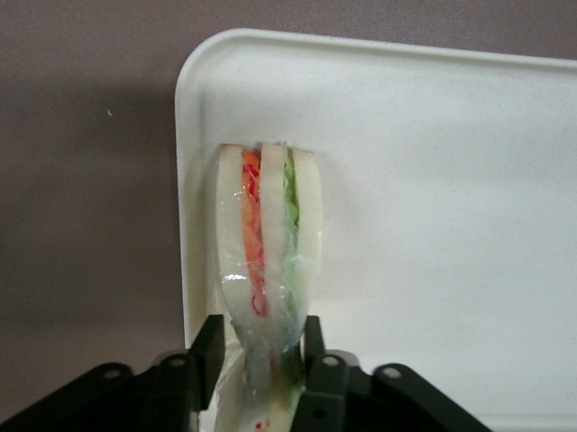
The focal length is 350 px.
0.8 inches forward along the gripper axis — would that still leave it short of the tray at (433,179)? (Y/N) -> Y.
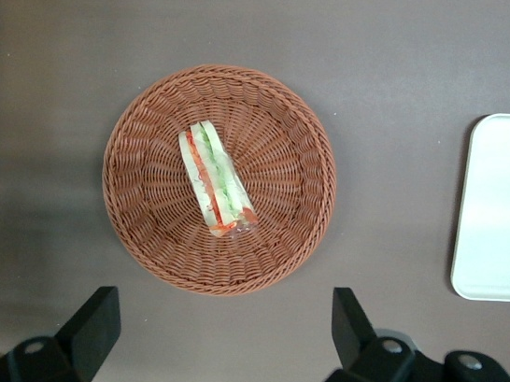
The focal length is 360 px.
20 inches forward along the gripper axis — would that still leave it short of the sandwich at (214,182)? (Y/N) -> N.
